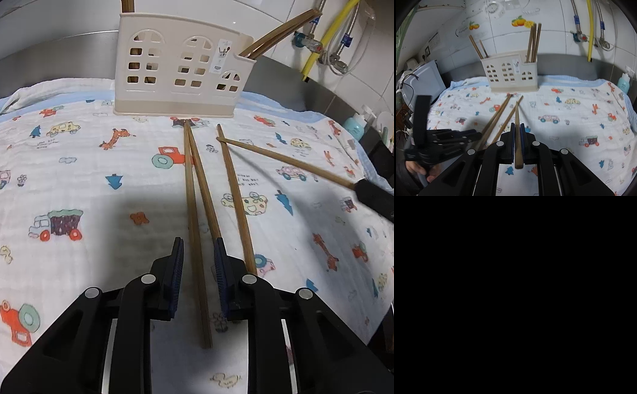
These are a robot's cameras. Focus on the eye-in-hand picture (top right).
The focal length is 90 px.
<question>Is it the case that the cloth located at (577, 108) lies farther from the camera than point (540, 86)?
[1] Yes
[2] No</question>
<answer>[2]</answer>
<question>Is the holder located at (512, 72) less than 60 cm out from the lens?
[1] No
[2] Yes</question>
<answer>[2]</answer>
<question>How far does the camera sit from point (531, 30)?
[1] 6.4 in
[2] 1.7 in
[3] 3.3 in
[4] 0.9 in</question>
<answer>[1]</answer>
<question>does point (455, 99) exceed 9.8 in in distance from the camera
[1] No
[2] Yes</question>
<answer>[2]</answer>
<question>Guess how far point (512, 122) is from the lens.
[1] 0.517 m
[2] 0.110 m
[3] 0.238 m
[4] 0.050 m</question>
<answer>[3]</answer>
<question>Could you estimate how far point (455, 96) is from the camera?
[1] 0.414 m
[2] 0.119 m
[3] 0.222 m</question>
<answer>[1]</answer>
